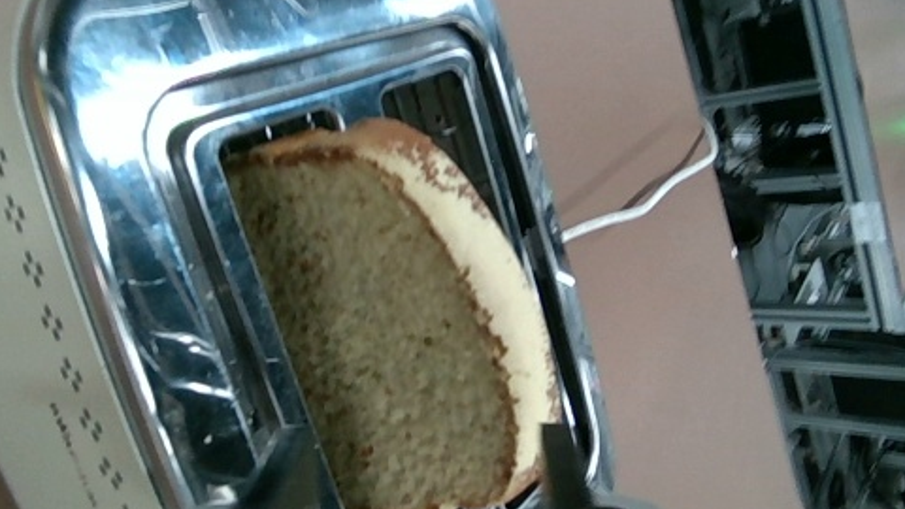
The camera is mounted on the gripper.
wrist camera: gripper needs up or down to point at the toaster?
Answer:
up
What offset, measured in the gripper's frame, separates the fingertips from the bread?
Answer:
left by 1 centimeter, then up by 2 centimeters, then forward by 1 centimeter
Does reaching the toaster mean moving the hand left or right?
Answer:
left
